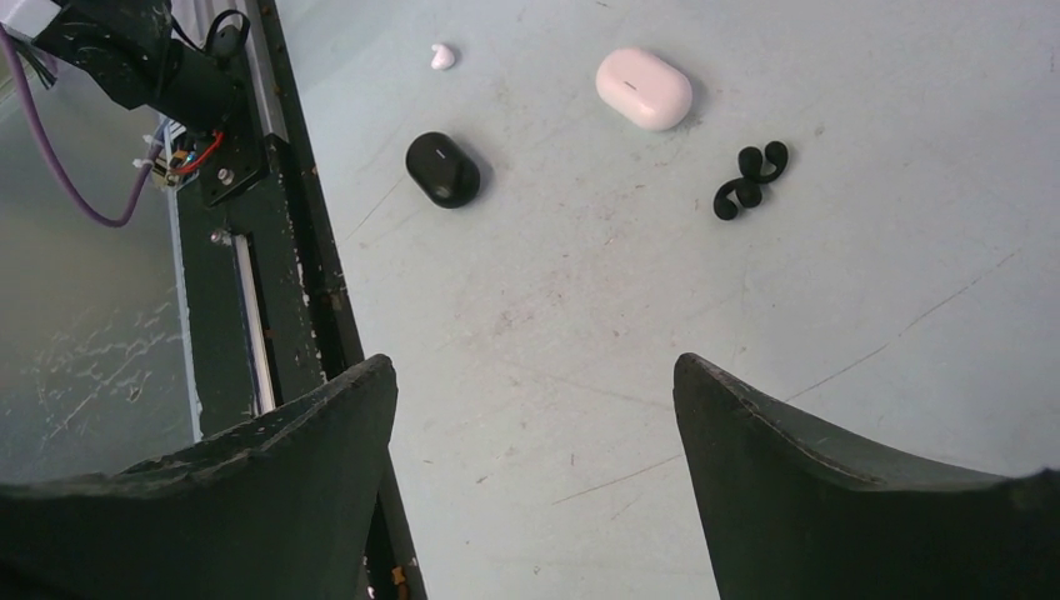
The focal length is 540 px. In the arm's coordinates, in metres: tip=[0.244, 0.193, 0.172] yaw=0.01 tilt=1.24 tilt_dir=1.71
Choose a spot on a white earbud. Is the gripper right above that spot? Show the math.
White earbud: at (443, 61)
Spot straight below the gripper: (643, 423)
Offset right in the picture ~ -0.130 m
Offset up in the picture ~ 0.275 m
Picture right, in the arm's axes = (cos(yaw), sin(yaw)) = (cos(0.01), sin(0.01)) = (1.000, 0.010)
Picture up, in the arm's axes = (-sin(yaw), cos(yaw)) = (-0.010, 1.000)
Move = offset right * picture right + offset up * picture up = -0.130 * (1.000, 0.010) + 0.275 * (-0.010, 1.000) = (-0.133, 0.274) m
Target = tip + move = (0.244, 0.193) + (-0.133, 0.274) = (0.111, 0.467) m
Length of the move = sqrt((-0.133)**2 + 0.274**2) = 0.305 m
Lined up (within 0.02 m)? 0.305 >= 0.02, so no
